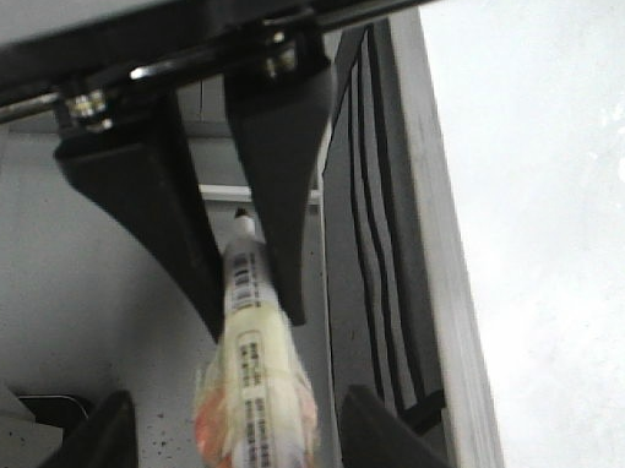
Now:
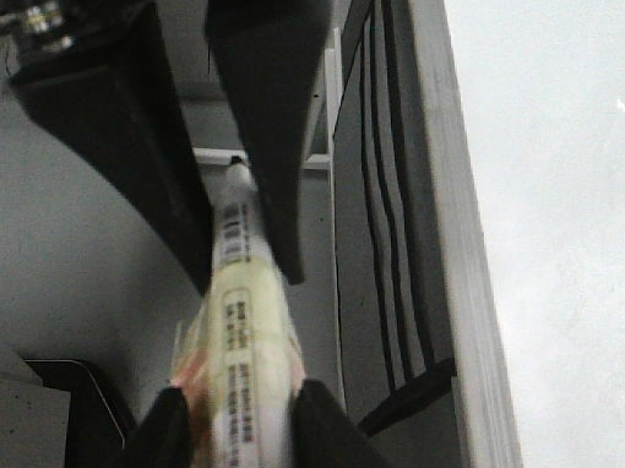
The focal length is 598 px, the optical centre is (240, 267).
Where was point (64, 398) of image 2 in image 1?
[56, 434]
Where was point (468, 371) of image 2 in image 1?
[457, 403]
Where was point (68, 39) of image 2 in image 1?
[108, 121]
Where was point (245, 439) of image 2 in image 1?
[264, 464]
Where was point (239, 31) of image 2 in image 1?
[251, 113]
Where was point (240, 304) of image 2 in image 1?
[253, 345]
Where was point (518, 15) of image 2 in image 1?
[495, 70]
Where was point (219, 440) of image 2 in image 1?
[240, 466]
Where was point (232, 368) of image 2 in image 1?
[248, 402]
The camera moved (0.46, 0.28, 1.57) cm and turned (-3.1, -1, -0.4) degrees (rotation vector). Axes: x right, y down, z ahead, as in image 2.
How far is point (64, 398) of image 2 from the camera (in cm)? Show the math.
Match in image 1: (56, 434)
Lens distortion: small
Corrected for the turn = (56, 434) rotated by (3.1, 1, 0.4) degrees = (69, 398)
Disparity in x = 69 - 64 = 5 px, too small to triangulate
Depth ≈ 84.6 cm
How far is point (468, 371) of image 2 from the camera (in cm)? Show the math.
Match in image 1: (457, 403)
Lens distortion: small
Corrected for the turn = (457, 403) rotated by (3.1, 1, 0.4) degrees = (466, 372)
Disparity in x = 466 - 468 = -2 px, too small to triangulate
Depth ≈ 25.9 cm
